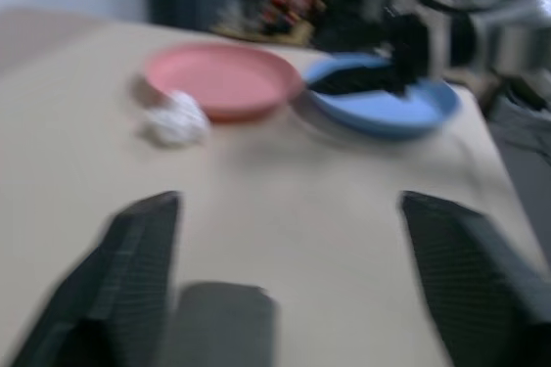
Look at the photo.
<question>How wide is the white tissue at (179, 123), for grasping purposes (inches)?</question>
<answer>2.1 inches or so.</answer>
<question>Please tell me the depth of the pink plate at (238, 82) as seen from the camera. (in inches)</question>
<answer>Roughly 20.0 inches from the viewpoint.</answer>
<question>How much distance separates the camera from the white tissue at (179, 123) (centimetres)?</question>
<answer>Roughly 38.2 centimetres from the viewpoint.</answer>
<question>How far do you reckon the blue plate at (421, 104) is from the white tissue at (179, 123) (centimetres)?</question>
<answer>Close to 31.3 centimetres.</answer>
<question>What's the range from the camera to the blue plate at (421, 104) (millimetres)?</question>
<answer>It's about 498 millimetres away.</answer>
